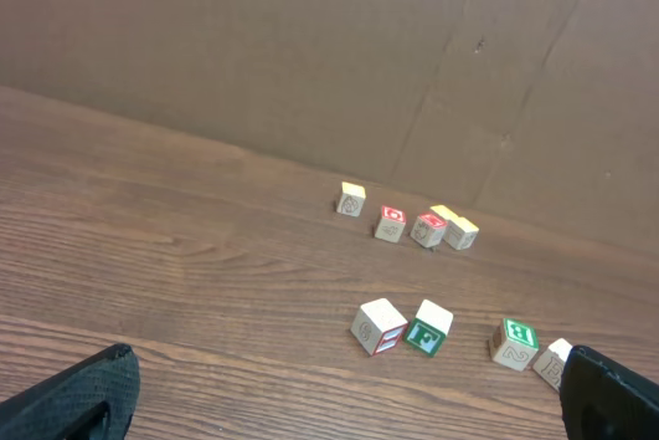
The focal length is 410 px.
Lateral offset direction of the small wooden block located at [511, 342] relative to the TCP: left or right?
Hmm, right.

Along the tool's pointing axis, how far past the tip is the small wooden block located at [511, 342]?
20.3 cm along the approach axis.

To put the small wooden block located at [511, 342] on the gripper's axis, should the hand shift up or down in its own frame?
Move the gripper down.

